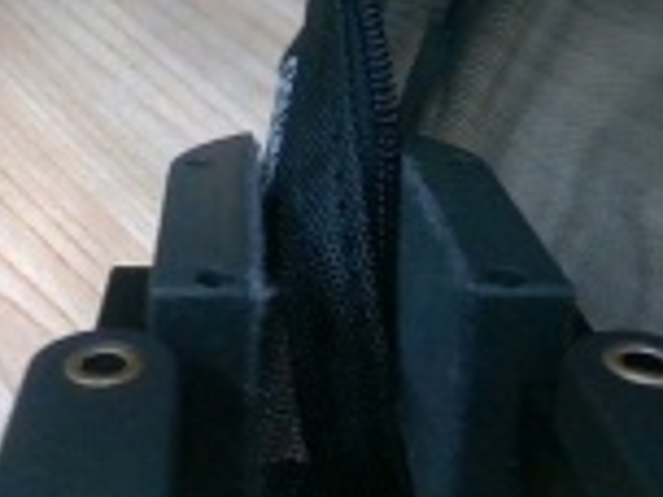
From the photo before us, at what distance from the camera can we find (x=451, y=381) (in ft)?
0.263

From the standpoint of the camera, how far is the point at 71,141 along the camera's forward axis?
18.6 cm

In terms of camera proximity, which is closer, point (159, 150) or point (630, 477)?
point (630, 477)

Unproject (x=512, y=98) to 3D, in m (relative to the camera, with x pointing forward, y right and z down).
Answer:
(0.190, 0.035, -0.030)

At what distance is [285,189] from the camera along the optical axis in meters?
0.100

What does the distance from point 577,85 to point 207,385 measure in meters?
0.133

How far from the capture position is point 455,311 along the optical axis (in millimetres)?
79

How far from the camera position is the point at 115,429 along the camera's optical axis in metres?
0.064

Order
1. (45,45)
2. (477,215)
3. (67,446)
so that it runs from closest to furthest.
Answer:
(67,446) → (477,215) → (45,45)

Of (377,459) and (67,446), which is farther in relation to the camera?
(377,459)

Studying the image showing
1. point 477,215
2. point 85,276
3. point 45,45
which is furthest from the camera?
point 45,45

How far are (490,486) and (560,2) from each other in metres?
0.142

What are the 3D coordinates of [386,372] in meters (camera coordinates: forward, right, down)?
(0.092, 0.005, 0.012)

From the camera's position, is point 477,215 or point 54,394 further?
point 477,215

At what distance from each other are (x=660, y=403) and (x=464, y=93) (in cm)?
12.8

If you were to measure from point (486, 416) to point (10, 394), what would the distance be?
0.107 metres

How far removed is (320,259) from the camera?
0.095m

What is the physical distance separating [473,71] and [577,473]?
0.133 m

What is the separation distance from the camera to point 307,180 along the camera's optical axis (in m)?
0.098

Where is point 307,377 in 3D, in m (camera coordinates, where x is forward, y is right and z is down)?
(0.094, -0.003, 0.012)

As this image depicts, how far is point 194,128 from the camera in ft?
0.613

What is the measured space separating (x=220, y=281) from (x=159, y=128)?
0.113m

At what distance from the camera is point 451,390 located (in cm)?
8.0
